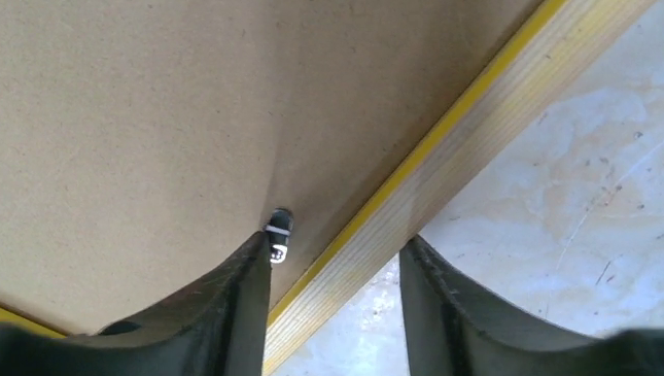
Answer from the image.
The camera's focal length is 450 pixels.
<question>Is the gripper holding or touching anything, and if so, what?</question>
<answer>Possibly the small black item, but it's unclear</answer>
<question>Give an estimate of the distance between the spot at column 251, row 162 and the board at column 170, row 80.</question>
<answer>about 35 millimeters</answer>
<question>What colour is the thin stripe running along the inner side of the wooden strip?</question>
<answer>The thin stripe is yellow.</answer>
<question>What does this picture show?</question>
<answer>A gripper's two dark fingers reach over a brown panel with a wooden edge strip, which lies on a pale, stained surface, and a small black item with white markings is by the left finger.</answer>
